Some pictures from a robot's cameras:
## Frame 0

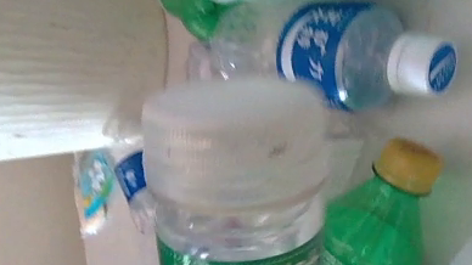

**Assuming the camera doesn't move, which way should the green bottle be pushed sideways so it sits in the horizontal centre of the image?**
Left

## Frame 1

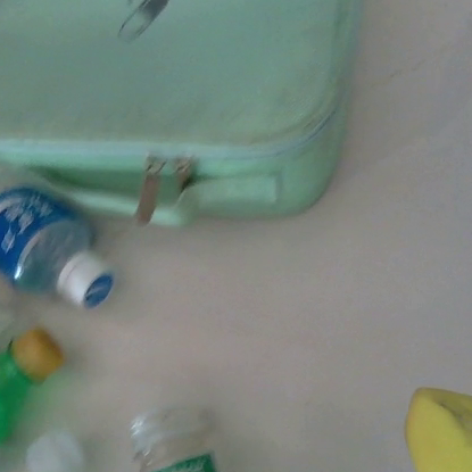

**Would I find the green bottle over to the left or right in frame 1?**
Left

